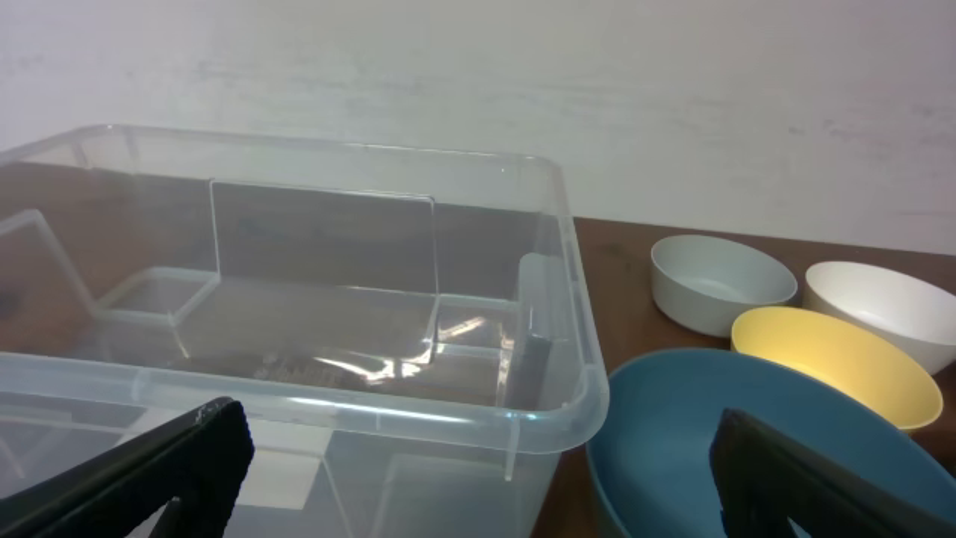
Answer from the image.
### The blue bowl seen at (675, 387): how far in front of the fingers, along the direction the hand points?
174 mm

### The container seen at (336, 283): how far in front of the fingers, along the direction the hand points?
333 mm

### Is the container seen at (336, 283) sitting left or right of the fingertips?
Left

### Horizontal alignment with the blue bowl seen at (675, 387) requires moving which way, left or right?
Right

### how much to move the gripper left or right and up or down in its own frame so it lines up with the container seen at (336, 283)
130 mm left; 131 mm down

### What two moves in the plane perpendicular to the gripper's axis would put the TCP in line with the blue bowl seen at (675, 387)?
126 mm right; 124 mm down

